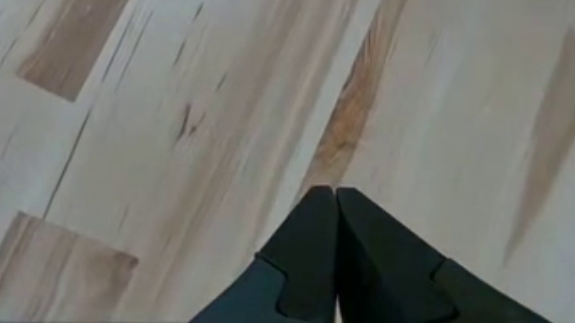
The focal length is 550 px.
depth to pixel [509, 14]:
245 mm
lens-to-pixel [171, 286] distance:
200 mm
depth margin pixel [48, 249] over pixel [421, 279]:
116 mm
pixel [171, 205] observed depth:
199 mm
